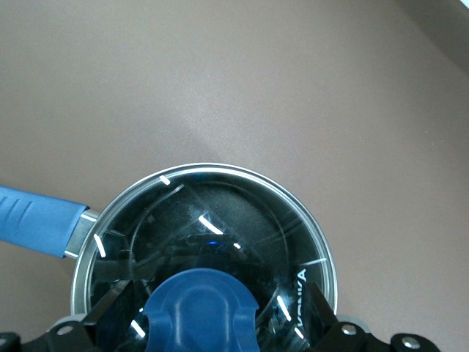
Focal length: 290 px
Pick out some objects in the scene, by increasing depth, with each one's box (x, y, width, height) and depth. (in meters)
1. saucepan with blue handle: [0, 164, 337, 187]; 0.207 m
2. glass pot lid: [72, 164, 265, 187]; 0.219 m

